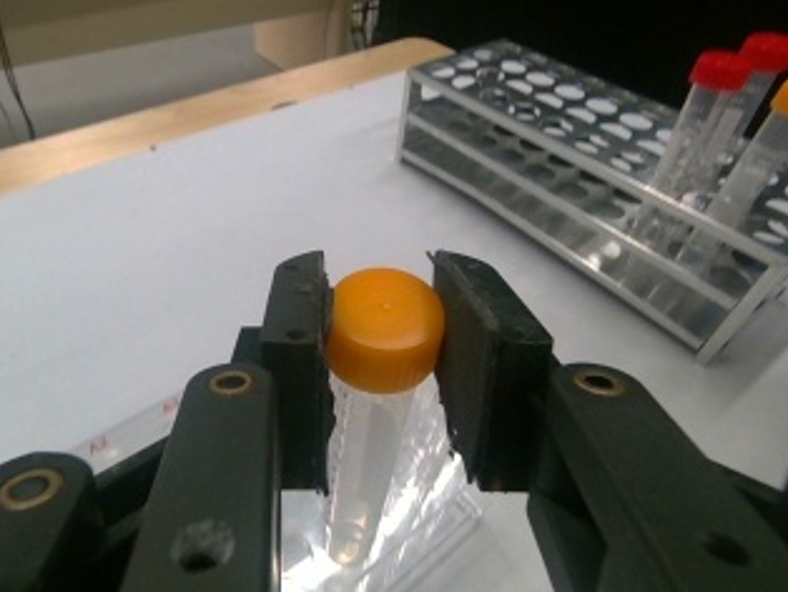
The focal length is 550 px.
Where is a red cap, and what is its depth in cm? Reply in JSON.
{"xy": [721, 71], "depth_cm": 23.4}
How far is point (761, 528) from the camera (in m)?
0.05
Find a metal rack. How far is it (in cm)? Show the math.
Location: (535, 136)
Endpoints: (456, 56), (787, 280)
Span in the image = √((787 − 456)² + (280 − 56)²) = 400 px
Actual span ≈ 24.1 cm
Distance from the camera = focal length × actual span / span in the image = 550 × 24.1 / 400 = 33.1 cm
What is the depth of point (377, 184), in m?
0.39
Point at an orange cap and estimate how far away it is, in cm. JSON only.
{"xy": [387, 322], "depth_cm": 9.6}
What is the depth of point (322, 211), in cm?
36.9
